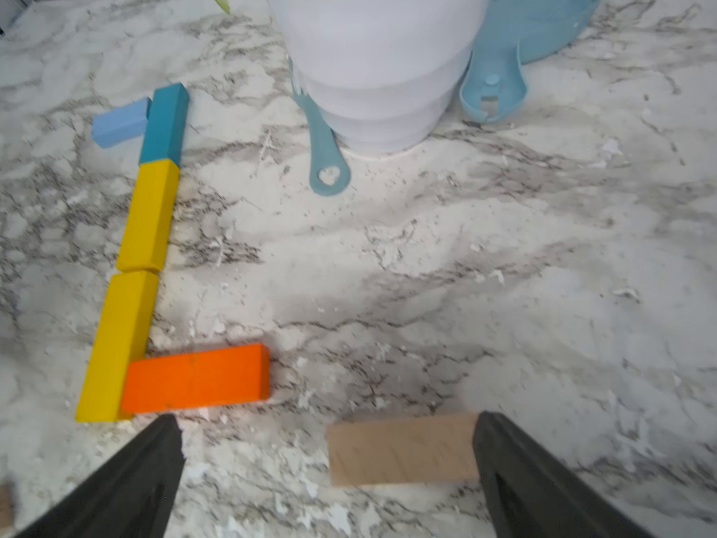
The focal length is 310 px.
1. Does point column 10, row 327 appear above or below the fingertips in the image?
above
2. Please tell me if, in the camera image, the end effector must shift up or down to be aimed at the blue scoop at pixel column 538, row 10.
up
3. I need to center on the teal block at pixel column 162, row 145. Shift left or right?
left
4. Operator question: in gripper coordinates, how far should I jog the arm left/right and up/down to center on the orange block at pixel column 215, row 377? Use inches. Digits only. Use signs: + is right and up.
-2.5, -2.0
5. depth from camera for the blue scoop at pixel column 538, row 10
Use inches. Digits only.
9.9
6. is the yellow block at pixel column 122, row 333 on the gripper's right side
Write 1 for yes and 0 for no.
0
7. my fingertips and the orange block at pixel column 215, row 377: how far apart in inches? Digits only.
4.2
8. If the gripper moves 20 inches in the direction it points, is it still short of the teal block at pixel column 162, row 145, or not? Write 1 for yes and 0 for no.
0
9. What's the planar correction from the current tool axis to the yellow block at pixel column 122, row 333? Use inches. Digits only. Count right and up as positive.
-5.2, -1.8
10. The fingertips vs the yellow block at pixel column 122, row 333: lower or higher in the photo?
lower
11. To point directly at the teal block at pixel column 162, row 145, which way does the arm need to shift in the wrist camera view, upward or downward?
up
